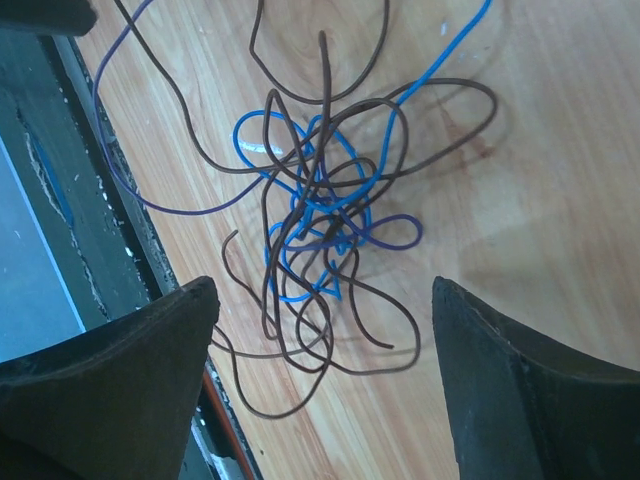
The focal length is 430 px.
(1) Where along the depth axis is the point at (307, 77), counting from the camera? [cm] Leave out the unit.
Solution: 17.5
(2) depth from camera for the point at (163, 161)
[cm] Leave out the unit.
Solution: 25.1
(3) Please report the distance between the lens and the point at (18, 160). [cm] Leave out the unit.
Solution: 36.1
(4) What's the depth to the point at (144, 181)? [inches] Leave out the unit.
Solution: 10.6
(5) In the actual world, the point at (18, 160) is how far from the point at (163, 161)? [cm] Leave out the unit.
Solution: 19.4
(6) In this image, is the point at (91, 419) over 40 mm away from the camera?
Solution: yes
